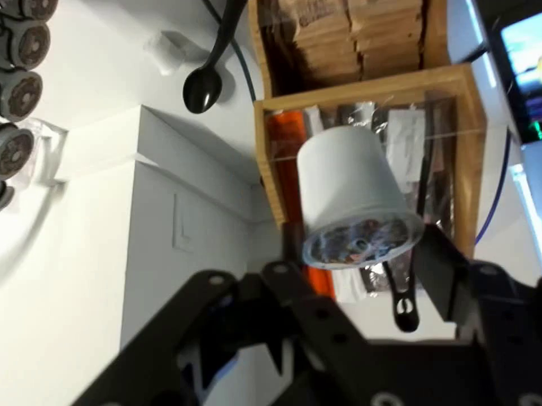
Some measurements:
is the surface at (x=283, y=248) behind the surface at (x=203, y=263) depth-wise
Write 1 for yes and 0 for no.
0
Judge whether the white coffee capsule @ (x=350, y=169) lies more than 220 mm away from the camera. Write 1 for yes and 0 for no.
0
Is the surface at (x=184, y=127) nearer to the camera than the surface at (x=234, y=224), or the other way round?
the surface at (x=184, y=127)
